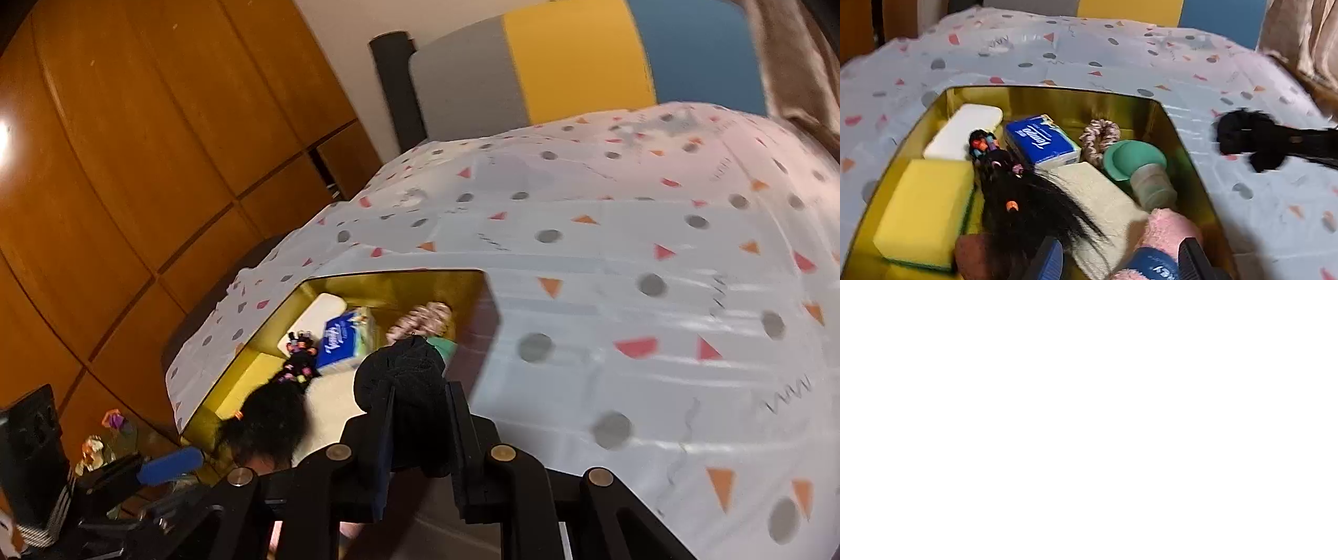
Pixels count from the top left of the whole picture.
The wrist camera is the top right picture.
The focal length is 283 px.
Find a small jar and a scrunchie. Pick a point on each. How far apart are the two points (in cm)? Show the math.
Small jar: at (1151, 187), depth ≈ 26.1 cm
Scrunchie: at (1098, 140), depth ≈ 32.4 cm
Difference across the image ≈ 7.4 cm
Depth difference = 32.4 - 26.1 = 6.3 cm
Distance = √(difference across the image² + depth difference²) = √(7.4² + 6.3²) = 9.7 cm
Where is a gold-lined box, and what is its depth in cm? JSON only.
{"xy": [1189, 181], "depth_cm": 26.0}
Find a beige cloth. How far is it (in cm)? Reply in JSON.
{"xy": [1098, 201], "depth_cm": 24.2}
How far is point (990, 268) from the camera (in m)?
0.149
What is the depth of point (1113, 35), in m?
0.712
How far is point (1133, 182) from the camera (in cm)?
27.0
